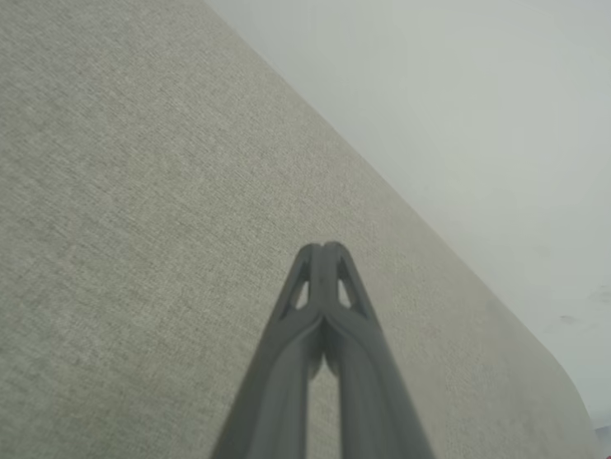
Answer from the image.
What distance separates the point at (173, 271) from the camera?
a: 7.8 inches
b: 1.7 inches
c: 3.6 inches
a
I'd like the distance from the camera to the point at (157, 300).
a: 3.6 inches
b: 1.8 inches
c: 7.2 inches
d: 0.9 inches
c
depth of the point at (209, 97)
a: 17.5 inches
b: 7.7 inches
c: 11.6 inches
c
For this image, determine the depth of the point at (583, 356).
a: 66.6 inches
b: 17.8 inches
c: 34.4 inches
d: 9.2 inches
c
